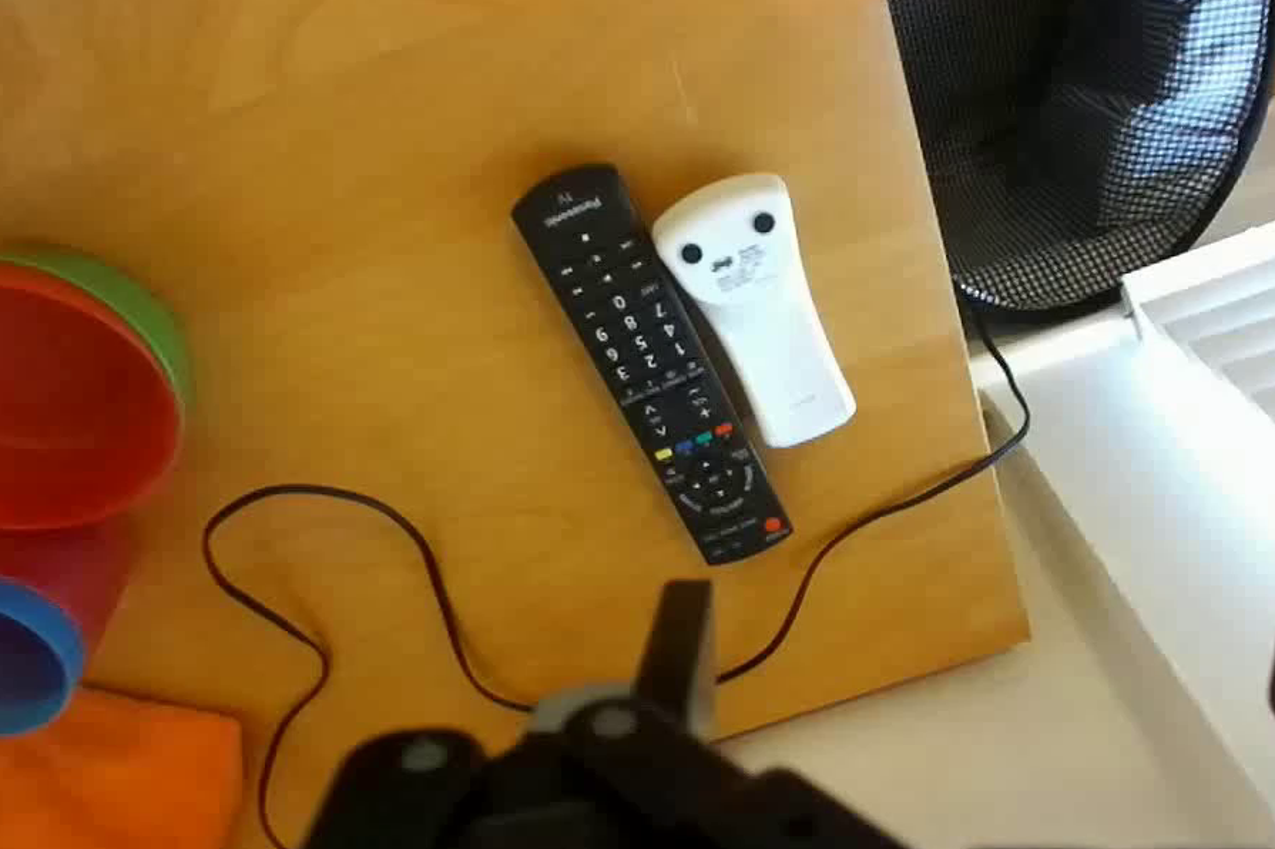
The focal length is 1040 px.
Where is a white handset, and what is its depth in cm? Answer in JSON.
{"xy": [762, 319], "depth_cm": 47.9}
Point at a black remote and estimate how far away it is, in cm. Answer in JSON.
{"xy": [656, 368], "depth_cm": 48.6}
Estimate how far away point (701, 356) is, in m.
0.487
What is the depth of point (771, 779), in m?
0.097
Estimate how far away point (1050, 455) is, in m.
0.744
